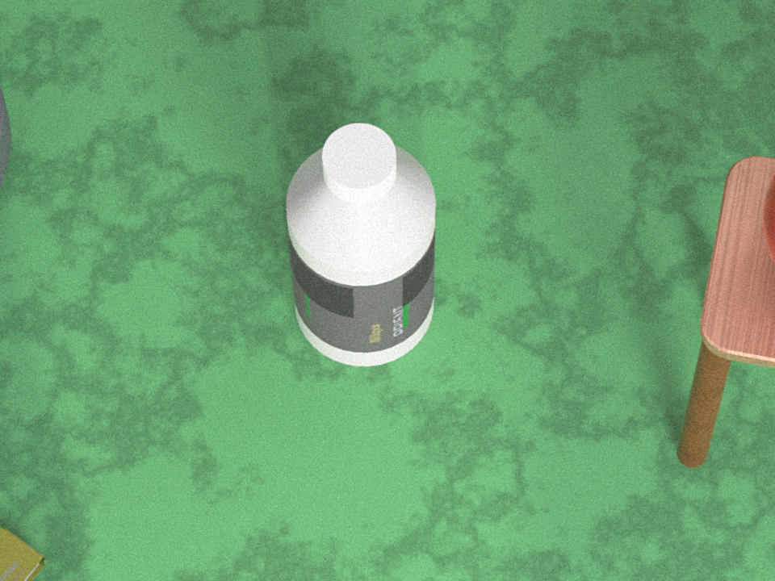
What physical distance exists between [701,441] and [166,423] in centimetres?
23.5

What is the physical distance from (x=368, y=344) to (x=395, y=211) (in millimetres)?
97

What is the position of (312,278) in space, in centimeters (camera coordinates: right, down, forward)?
(-3.2, -0.5, 121.5)

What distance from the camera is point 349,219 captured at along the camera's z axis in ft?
3.86

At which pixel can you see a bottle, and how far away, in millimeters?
[362, 247], 1183 millimeters

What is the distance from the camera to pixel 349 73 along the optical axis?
1343 millimetres

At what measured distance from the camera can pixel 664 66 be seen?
1.34 metres

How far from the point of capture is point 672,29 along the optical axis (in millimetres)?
1351

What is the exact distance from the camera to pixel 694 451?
1241 mm

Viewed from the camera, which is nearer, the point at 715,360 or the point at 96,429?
the point at 715,360

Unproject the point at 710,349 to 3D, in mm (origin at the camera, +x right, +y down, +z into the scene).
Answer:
(129, 24, 1143)

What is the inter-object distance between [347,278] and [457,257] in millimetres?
115

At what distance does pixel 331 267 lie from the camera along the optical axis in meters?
1.19

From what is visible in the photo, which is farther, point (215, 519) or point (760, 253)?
point (215, 519)

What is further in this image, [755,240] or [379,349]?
[379,349]

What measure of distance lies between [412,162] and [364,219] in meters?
0.04

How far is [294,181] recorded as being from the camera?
3.952ft

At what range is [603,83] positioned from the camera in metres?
1.34
